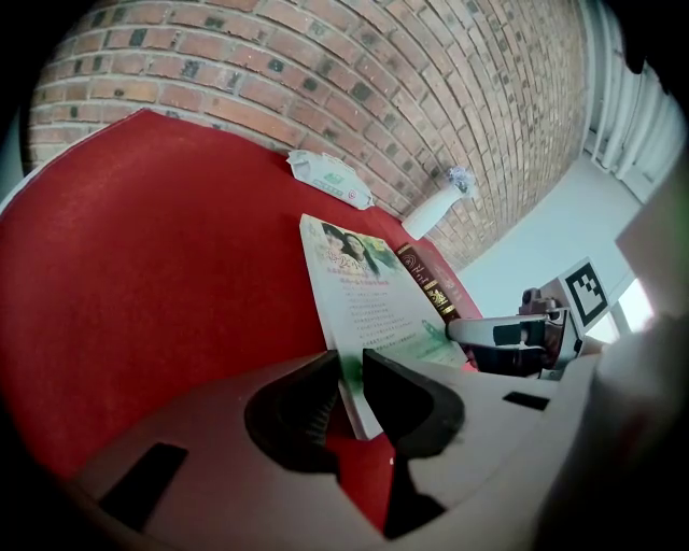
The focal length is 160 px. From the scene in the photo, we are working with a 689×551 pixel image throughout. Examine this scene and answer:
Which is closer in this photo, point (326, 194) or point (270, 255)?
point (270, 255)

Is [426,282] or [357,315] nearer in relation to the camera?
[357,315]

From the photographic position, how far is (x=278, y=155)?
1.022 feet

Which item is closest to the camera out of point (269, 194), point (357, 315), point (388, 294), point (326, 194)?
point (357, 315)

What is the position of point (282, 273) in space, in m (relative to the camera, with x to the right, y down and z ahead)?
(-0.055, 0.001, 0.132)

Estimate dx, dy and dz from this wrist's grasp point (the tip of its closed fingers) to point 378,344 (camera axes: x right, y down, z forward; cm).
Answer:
(1.8, 0.6, 1.5)

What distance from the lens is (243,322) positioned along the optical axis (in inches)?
3.56

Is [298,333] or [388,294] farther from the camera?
[388,294]

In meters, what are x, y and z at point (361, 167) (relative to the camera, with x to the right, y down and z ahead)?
(0.041, -0.305, 0.422)

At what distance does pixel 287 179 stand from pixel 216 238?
0.653ft

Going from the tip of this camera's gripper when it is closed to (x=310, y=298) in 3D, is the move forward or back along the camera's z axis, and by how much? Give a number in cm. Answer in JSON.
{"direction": "forward", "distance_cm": 2.3}

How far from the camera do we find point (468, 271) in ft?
4.66

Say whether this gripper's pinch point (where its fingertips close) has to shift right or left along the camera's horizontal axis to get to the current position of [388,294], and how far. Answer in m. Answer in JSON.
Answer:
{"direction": "right", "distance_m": 0.033}

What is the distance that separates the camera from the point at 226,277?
0.10 meters

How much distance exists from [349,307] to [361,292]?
2.1cm

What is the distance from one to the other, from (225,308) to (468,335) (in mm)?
208

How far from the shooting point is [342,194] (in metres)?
0.32

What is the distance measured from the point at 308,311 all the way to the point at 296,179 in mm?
263

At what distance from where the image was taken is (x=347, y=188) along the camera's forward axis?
31.3 centimetres

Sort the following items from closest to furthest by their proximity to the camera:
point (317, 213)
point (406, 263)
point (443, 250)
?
point (317, 213), point (406, 263), point (443, 250)

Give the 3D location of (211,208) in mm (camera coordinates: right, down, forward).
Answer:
(-127, -60, 121)

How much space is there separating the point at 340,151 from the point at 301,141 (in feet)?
0.34

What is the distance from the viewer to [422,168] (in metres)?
0.47

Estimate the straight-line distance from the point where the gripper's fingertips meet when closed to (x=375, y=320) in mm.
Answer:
34

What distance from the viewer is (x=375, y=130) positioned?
0.34m

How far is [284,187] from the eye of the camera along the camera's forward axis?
8.94 inches
